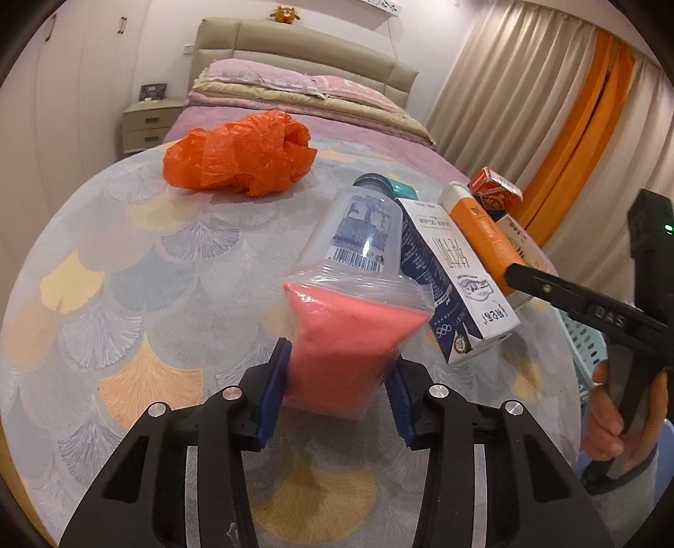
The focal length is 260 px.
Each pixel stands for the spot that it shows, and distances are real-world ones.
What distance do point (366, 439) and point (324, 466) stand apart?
1.04 inches

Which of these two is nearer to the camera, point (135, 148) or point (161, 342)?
point (161, 342)

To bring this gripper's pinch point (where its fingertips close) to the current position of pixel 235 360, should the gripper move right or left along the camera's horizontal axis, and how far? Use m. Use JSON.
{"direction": "left", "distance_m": 0.050}

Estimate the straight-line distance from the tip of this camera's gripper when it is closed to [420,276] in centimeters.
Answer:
8.9

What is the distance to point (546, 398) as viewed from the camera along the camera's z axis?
6.47 inches

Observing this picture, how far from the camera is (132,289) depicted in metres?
0.12

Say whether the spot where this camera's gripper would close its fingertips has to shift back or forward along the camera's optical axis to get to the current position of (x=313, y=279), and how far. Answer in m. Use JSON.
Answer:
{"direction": "back", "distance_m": 0.033}

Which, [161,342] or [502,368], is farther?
[502,368]

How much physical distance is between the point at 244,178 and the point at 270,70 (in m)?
1.57

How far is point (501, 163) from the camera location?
1.70m

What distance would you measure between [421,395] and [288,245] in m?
0.14

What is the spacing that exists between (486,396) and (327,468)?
125 mm

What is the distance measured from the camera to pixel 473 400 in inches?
5.76

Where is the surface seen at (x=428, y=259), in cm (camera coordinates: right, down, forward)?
(6.4, -1.4, 17.7)

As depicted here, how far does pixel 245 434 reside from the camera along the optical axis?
61 millimetres

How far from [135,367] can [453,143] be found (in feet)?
8.88

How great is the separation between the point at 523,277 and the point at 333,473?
17.4 centimetres

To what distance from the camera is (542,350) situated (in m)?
0.20

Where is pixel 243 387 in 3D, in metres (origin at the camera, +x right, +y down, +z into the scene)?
(-0.032, 0.037, 0.079)

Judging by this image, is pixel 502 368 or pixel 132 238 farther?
pixel 502 368

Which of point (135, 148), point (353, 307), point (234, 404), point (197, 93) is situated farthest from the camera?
point (135, 148)

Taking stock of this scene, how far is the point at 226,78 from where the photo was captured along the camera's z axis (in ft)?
3.30

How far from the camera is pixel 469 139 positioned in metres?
1.91

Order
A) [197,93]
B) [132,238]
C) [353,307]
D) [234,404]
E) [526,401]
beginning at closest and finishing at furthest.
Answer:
[234,404], [353,307], [132,238], [526,401], [197,93]

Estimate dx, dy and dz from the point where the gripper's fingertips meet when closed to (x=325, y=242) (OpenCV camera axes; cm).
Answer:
(-0.6, -5.4, 0.0)

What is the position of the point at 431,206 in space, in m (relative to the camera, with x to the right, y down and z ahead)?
(0.085, -0.066, 0.217)

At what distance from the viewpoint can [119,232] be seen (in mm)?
134
